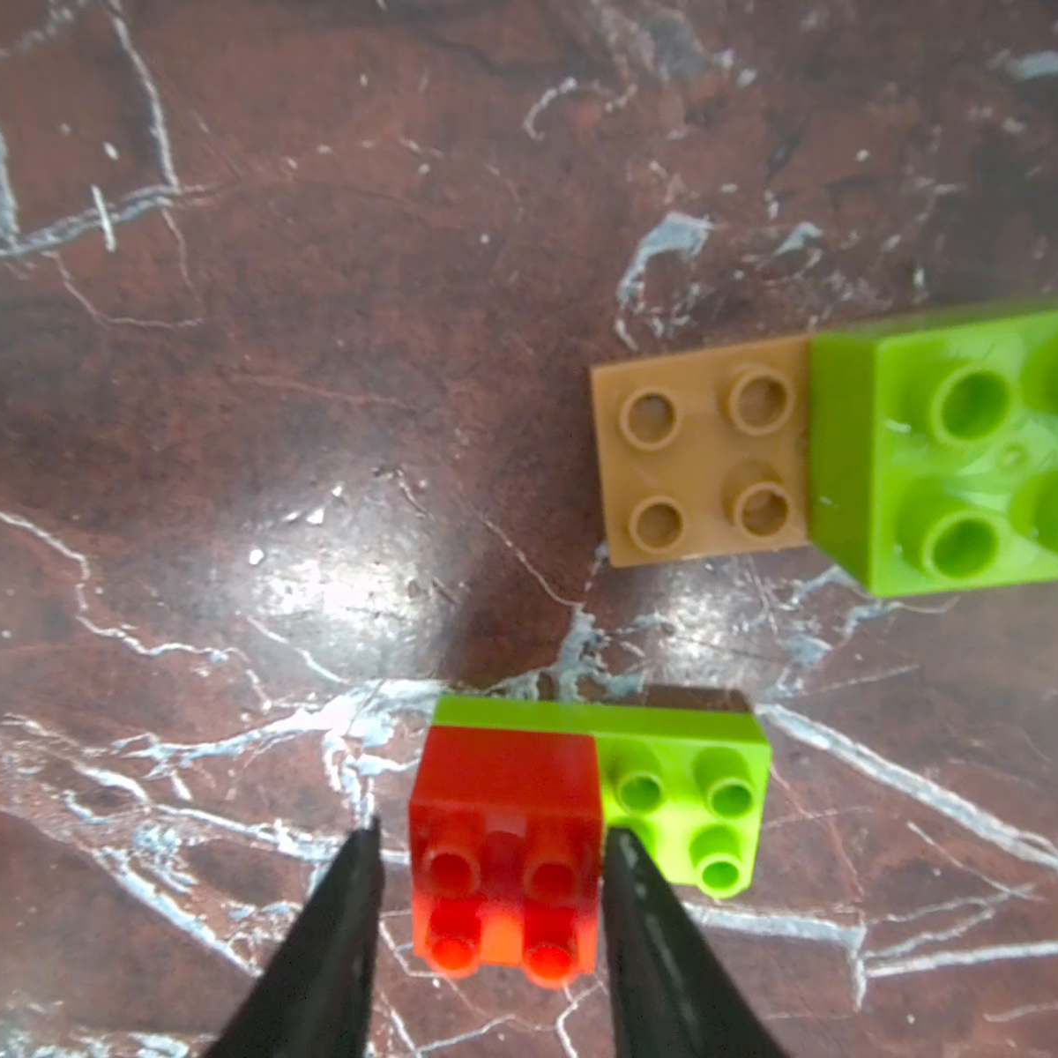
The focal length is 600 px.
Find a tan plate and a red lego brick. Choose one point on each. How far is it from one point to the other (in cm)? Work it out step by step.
Tan plate: at (699, 459), depth ~ 9.4 cm
Red lego brick: at (503, 787), depth ~ 9.9 cm
Offset in the image plane ~ 5.9 cm
Depth offset = 9.9 - 9.4 = 0.5 cm
Straight-line distance = sqrt(offset in the image plane**2 + depth offset**2) = sqrt(5.9**2 + 0.5**2) = 5.9 cm
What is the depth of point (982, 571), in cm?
7.2
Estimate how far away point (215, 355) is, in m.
0.108
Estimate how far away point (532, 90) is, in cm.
9.1
